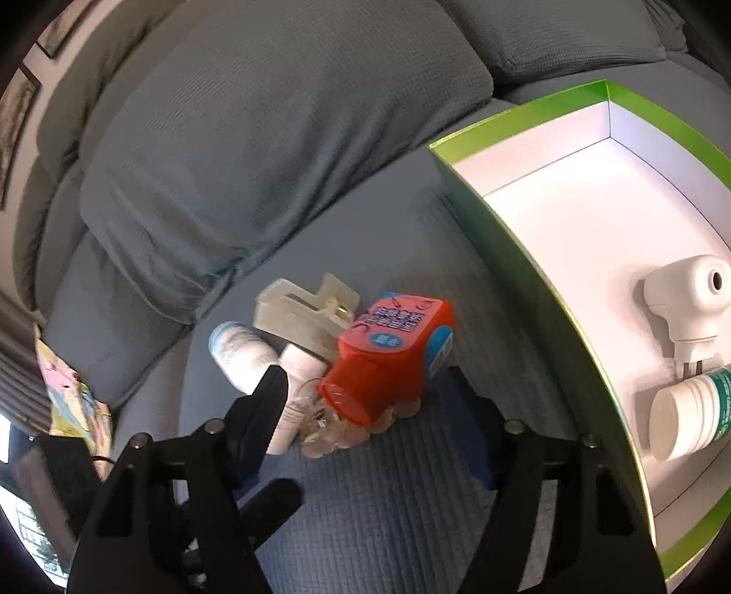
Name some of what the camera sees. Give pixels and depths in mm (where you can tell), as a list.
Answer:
- orange container (388, 361): 134 mm
- white jar (685, 421)

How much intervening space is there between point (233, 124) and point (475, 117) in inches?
12.00

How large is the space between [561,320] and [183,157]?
0.400 m

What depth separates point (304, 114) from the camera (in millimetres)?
263

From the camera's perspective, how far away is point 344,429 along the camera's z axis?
149 millimetres

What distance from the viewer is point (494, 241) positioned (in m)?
0.145

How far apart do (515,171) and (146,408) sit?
70.3 cm

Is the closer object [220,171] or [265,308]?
[265,308]

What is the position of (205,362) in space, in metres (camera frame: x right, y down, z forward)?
(-0.246, 0.096, 0.369)

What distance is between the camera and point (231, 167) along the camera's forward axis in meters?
0.287

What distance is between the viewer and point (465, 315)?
0.590ft

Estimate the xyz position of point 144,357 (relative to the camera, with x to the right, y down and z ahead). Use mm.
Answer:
(-473, 124, 449)

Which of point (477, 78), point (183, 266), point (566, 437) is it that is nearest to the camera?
point (566, 437)

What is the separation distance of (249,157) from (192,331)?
1.179ft

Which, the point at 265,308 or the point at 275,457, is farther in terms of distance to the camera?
the point at 275,457

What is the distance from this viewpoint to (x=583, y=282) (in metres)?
0.138

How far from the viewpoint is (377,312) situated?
0.550 ft

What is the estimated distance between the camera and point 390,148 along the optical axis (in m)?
0.316
